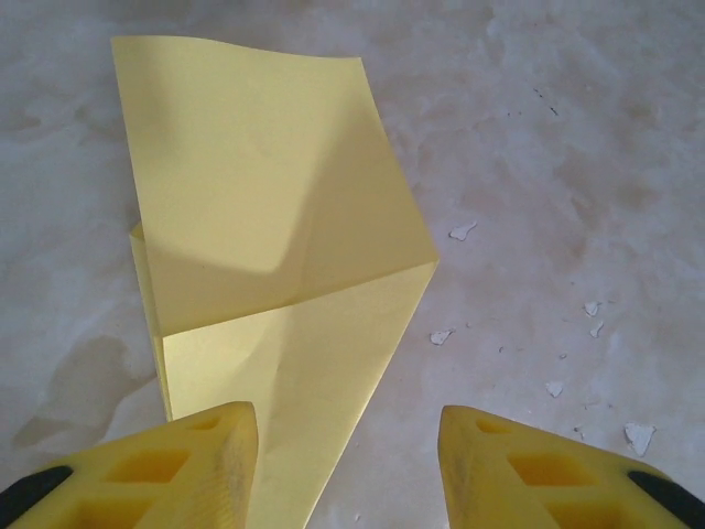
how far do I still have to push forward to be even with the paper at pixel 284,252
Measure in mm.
Approximately 70 mm
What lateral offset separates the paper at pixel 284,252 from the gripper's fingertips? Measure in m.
Left: 0.023 m
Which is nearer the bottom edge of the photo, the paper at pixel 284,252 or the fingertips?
The fingertips
